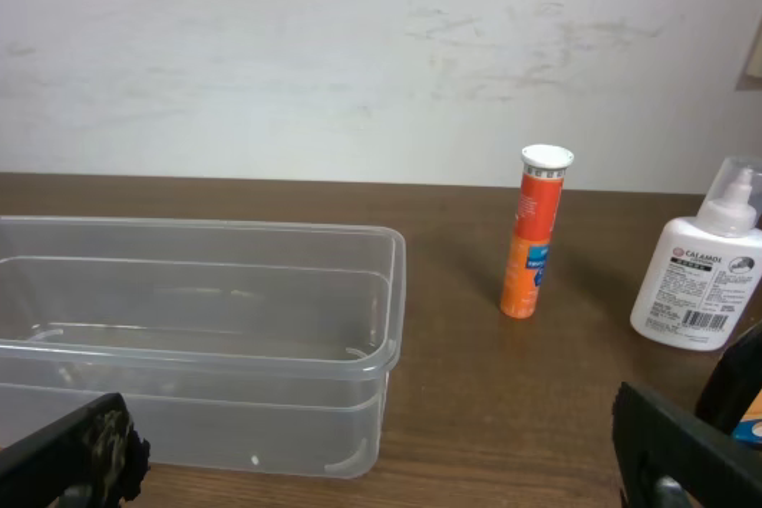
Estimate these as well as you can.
Prompt: Tell me the sideways distance I'd have to cover to line up with the orange tube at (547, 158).
Response: 13 cm to the right

Prompt: Tell me the sideways distance I'd have to cover to line up with the white spray bottle.
Response: 23 cm to the right

